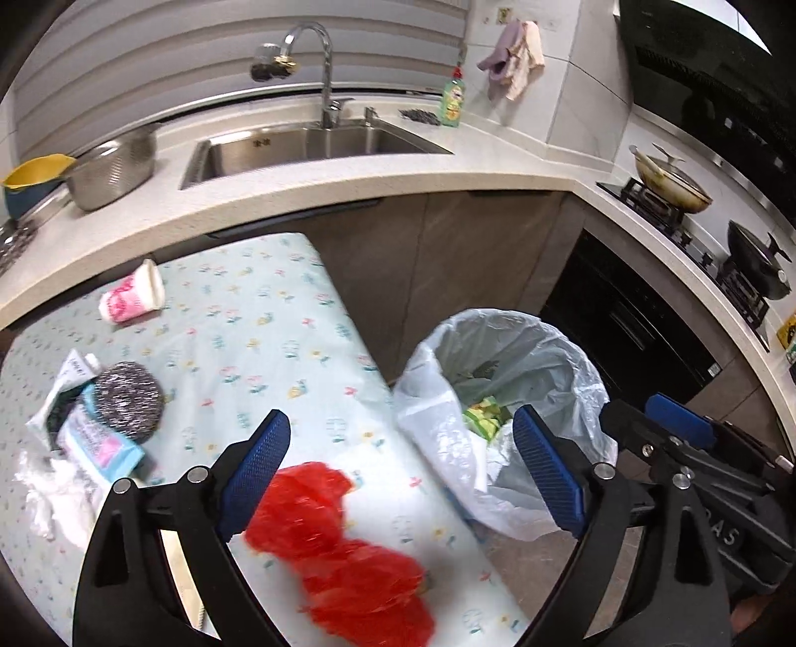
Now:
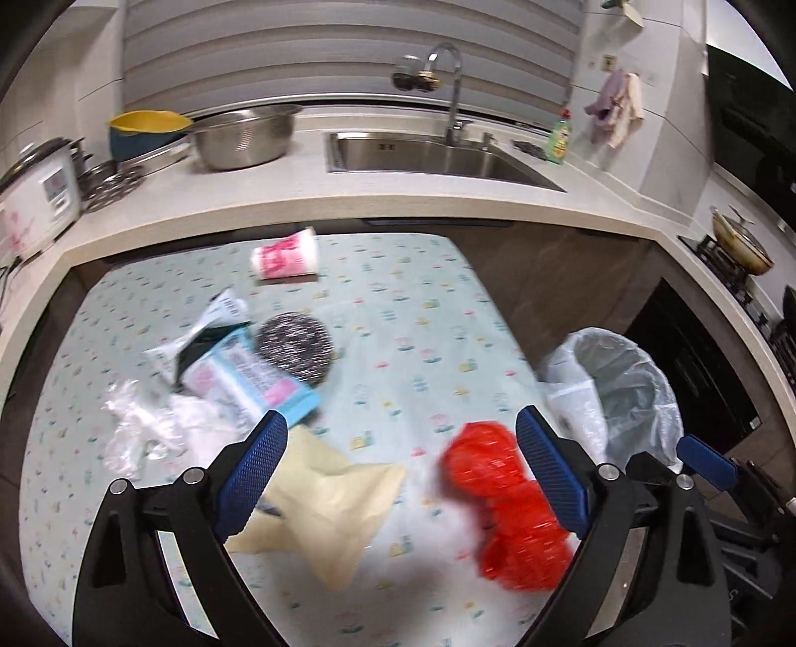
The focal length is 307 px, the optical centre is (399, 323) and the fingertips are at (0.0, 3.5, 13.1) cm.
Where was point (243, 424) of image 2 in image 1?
[87, 484]
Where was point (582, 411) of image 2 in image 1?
[437, 434]
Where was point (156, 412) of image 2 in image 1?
[48, 477]
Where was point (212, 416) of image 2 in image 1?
[69, 479]
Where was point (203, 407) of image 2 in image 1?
[67, 470]
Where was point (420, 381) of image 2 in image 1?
[244, 416]
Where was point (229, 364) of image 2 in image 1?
[73, 427]
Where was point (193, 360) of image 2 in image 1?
[61, 423]
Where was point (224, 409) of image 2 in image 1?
[77, 471]
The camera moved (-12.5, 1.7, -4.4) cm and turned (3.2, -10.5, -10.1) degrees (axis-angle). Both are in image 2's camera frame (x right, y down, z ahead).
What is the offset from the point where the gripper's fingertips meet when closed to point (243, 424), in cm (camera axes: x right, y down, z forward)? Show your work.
Same point in image 1: (87, 484)
Lens distortion: too large to triangulate
Depth ≈ 20.0 cm
Right of the camera ≈ -11.7 cm
Down from the camera ≈ 7.6 cm
Offset = (right, down, depth) - fingertips = (-11.7, 7.6, 20.0) - (0.0, 3.5, 13.1) = (-11.7, 4.1, 6.9) cm
Is that point where the fingertips would close? no
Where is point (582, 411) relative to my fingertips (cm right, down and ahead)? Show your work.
Same point in image 1: (437, 434)
Lens distortion: too large to triangulate
Depth ≈ 24.7 cm
Right of the camera ≈ 17.6 cm
Down from the camera ≈ 8.5 cm
Offset = (right, down, depth) - fingertips = (17.6, 8.5, 24.7) - (0.0, 3.5, 13.1) = (17.6, 5.0, 11.6) cm
Is that point where the fingertips would close? no
